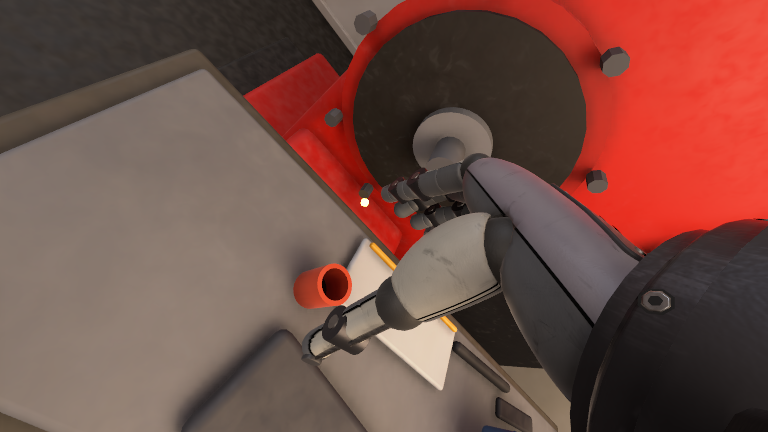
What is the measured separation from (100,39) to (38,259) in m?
1.309

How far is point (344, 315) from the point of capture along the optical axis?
108 millimetres

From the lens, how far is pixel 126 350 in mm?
257

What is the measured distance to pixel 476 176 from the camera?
0.101 metres

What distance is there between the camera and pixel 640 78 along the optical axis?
0.516 meters

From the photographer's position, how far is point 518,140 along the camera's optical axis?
0.613 meters

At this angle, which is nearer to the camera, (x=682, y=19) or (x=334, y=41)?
(x=682, y=19)

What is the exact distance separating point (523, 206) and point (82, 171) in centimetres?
37.8

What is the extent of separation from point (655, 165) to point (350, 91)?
0.688m

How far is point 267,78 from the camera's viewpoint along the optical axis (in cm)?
135.4

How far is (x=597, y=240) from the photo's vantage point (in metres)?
0.062

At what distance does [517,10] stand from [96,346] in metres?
0.701

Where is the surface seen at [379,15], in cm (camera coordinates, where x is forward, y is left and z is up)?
(190.5, 3.0, 133.4)

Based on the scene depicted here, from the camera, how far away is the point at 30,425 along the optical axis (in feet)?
0.730

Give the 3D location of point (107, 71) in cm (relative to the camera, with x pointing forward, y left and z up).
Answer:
(104.2, 100.6, 52.6)

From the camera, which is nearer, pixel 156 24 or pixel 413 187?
pixel 413 187

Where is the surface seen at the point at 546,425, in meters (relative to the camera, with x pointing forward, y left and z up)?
(0.760, -0.431, -0.556)

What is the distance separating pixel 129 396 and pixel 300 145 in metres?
0.695

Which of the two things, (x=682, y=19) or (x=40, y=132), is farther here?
(x=682, y=19)

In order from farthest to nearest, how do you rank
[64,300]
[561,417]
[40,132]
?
[561,417], [40,132], [64,300]

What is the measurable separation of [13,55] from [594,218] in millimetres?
1531

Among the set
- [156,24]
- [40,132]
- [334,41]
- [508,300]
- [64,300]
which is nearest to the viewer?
[508,300]

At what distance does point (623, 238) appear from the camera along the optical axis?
0.215 feet
